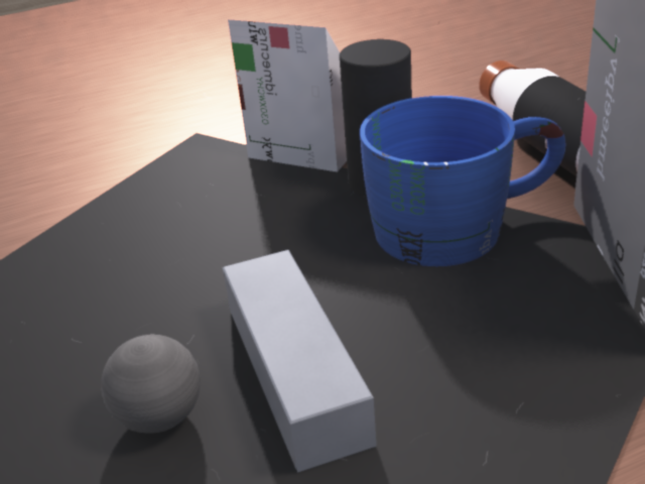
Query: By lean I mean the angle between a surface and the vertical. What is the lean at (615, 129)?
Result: approximately 0 degrees
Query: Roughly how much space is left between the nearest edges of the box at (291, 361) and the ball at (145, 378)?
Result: approximately 1.1 inches
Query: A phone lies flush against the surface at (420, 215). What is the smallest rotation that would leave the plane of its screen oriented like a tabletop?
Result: approximately 86 degrees
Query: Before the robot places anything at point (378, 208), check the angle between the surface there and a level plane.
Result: approximately 85 degrees
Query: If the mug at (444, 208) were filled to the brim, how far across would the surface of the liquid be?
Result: approximately 3.1 inches
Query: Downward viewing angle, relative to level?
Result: approximately 34 degrees
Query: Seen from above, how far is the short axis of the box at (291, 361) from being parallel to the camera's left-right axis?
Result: approximately 16 degrees
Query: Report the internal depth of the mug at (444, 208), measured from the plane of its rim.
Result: approximately 2.5 inches
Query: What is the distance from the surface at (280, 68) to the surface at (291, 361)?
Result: approximately 9.3 inches
